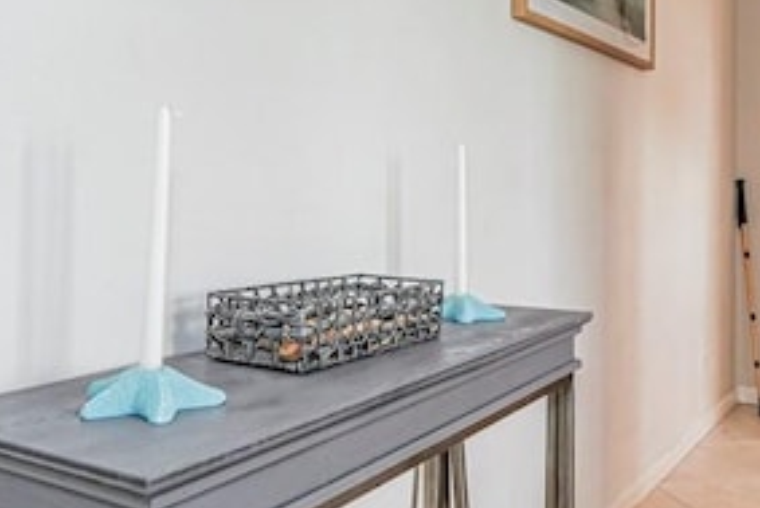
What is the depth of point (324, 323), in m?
1.147
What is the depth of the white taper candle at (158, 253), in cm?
90.0
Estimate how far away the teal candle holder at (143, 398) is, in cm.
88.1
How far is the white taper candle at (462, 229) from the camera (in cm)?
149.2
